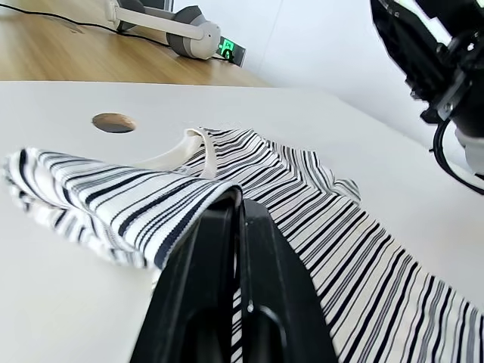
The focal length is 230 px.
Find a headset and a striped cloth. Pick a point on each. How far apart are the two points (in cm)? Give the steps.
Headset: at (192, 35), depth ~ 55.9 cm
Striped cloth: at (390, 311), depth ~ 20.1 cm
Offset in the image plane ~ 55.1 cm
Depth offset = 55.9 - 20.1 = 35.8 cm
Total distance = sqrt(offset in the image plane**2 + depth offset**2) = sqrt(55.1**2 + 35.8**2) = 65.7 cm
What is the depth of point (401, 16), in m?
0.15
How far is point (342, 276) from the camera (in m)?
0.21
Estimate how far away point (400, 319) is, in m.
0.20
